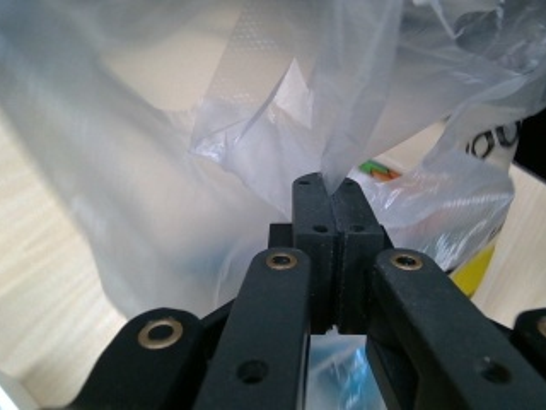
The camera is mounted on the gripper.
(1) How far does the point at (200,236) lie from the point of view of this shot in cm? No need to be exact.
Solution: 33 cm
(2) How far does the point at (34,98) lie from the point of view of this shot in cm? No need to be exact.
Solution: 39 cm
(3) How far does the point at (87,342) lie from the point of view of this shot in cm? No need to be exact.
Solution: 28 cm
